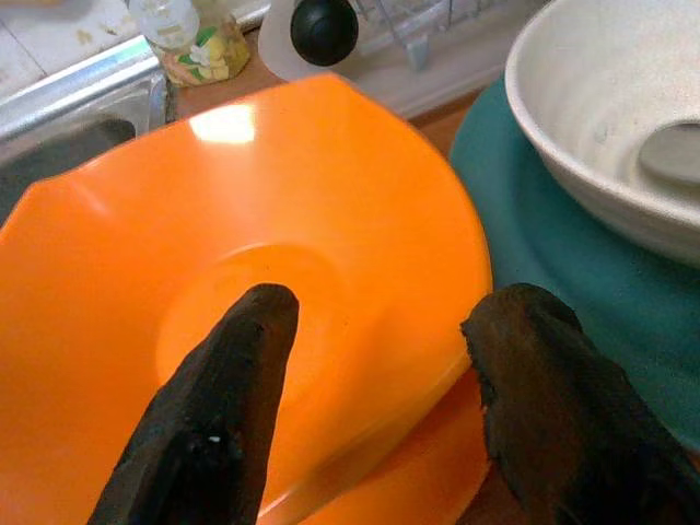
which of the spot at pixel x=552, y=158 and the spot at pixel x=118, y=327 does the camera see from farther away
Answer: In this photo, of the spot at pixel x=552, y=158 and the spot at pixel x=118, y=327, the more distant one is the spot at pixel x=118, y=327.
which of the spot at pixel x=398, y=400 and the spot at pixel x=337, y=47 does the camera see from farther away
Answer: In this photo, of the spot at pixel x=398, y=400 and the spot at pixel x=337, y=47, the more distant one is the spot at pixel x=337, y=47.
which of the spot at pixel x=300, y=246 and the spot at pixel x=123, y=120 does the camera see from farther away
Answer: In this photo, of the spot at pixel x=300, y=246 and the spot at pixel x=123, y=120, the more distant one is the spot at pixel x=123, y=120.
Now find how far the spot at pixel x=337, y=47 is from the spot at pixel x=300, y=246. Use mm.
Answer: The vector from the spot at pixel x=300, y=246 to the spot at pixel x=337, y=47 has a length of 162 millimetres.
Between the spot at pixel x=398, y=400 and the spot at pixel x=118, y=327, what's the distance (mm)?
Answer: The straight-line distance between the spot at pixel x=398, y=400 and the spot at pixel x=118, y=327 is 149 millimetres.
